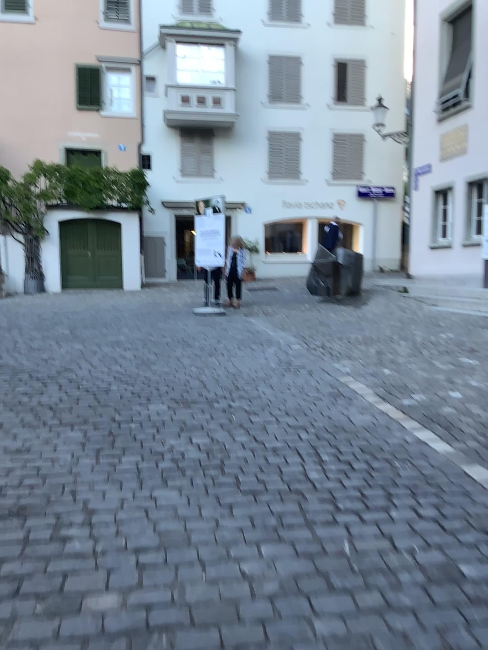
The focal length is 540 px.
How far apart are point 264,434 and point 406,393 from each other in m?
1.67

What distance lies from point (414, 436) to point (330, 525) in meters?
1.45

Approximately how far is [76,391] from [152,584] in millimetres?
2946

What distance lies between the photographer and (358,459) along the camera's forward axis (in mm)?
3373

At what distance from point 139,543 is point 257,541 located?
0.52m

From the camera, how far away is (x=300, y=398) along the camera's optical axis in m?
4.66

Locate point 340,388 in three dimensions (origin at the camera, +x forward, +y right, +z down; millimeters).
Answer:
(4980, 902, 653)

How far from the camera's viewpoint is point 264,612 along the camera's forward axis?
1.96 m

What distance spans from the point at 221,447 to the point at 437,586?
1684mm

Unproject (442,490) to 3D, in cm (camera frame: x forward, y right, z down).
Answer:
(299, 110, 96)

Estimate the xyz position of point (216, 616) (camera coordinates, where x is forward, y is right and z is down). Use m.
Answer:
(1.92, -0.10, 1.07)

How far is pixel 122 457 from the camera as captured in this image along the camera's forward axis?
11.0 ft

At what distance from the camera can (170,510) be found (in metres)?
2.69

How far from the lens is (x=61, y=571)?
218 centimetres

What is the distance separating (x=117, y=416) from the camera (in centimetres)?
412

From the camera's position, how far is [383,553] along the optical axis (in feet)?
7.73

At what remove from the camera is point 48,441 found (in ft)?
11.8
